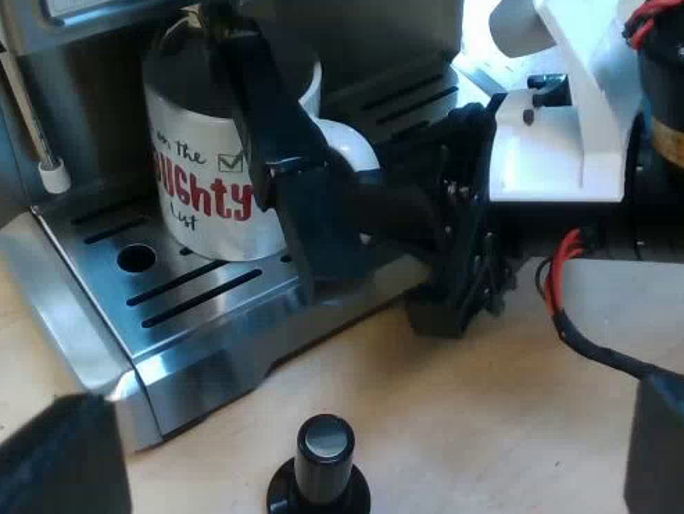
Along the camera's viewing axis, the surface at (83,191) is 44.3 centimetres out.
The surface at (85,86) lies at roughly 40.0 centimetres from the camera.
The camera is separated from the surface at (219,352) by 39.8 centimetres.
The surface at (436,406) appears at a camera distance of 44.8 centimetres.
Between the surface at (630,239) and the surface at (407,43), the greater distance from the camera belongs to the surface at (407,43).
In this image, the depth of the surface at (539,207) is roughly 33.2 centimetres.
